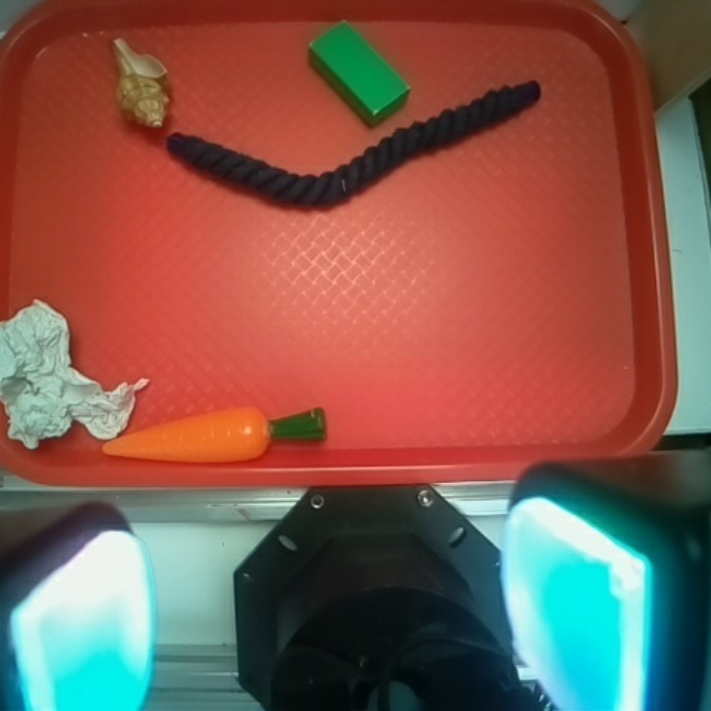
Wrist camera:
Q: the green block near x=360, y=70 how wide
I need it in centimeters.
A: About 3.4 centimeters, judging by the image.
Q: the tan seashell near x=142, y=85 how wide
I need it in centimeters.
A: I'd estimate 2.7 centimeters.
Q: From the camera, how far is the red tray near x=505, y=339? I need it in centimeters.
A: 28.6 centimeters from the camera.
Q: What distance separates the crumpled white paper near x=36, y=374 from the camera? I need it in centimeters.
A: Looks like 25.6 centimeters.
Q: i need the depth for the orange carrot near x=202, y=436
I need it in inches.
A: The orange carrot near x=202, y=436 sits about 10.3 inches away.
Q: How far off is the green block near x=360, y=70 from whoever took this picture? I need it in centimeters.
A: The green block near x=360, y=70 sits about 27.8 centimeters away.
